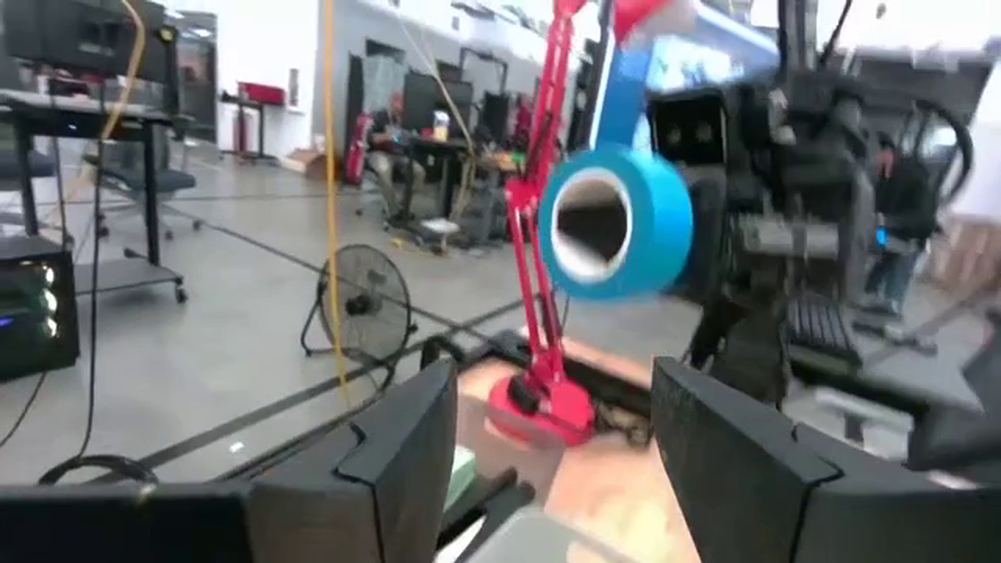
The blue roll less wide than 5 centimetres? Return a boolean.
False
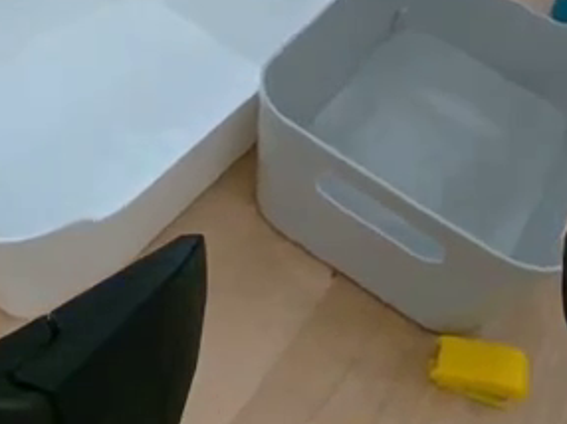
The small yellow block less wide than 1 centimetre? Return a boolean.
False
